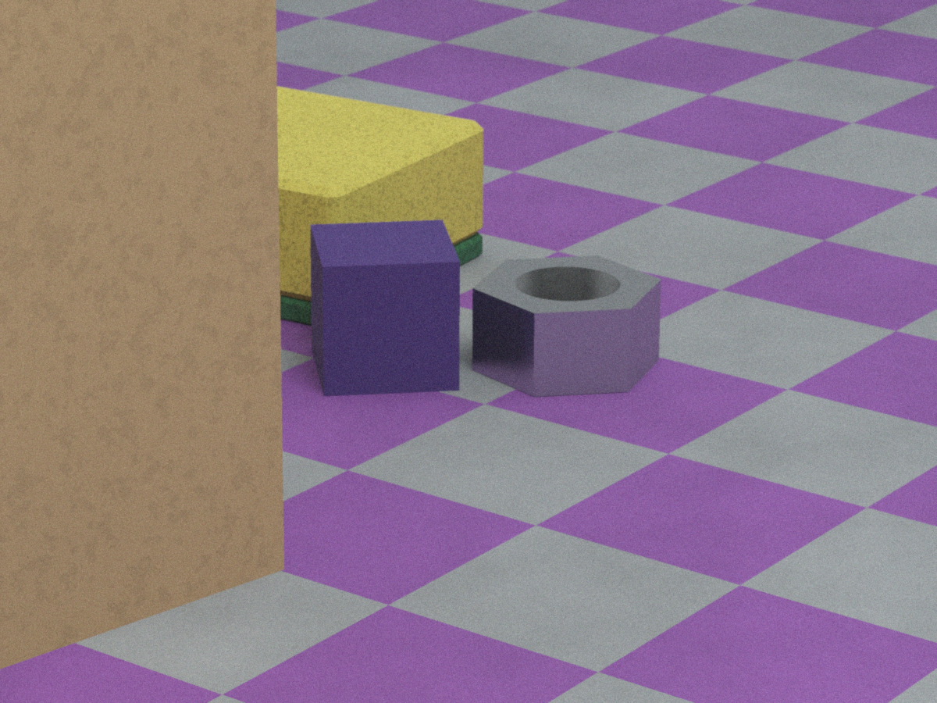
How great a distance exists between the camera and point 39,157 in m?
0.597

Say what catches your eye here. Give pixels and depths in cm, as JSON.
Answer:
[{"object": "cube", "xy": [385, 308], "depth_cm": 75.1}]

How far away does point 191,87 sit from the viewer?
61.7 cm

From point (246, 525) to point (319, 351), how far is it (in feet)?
0.372

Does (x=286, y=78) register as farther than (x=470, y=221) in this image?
Yes

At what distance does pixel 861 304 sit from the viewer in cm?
81.9

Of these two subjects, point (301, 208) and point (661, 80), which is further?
point (661, 80)

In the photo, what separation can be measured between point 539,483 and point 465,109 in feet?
0.949

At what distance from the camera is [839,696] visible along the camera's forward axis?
613 mm

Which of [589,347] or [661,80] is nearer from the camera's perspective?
[589,347]

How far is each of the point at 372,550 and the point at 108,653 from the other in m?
0.069

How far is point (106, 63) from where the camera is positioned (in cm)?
60.2

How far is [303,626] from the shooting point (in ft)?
2.101

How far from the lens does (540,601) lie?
0.652m

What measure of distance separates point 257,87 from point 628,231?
258 mm

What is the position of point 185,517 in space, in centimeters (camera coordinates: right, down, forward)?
(-5.5, 3.2, 64.4)

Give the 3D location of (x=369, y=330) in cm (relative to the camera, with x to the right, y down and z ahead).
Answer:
(-2.2, -0.5, 75.3)

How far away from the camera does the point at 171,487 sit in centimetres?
63.9
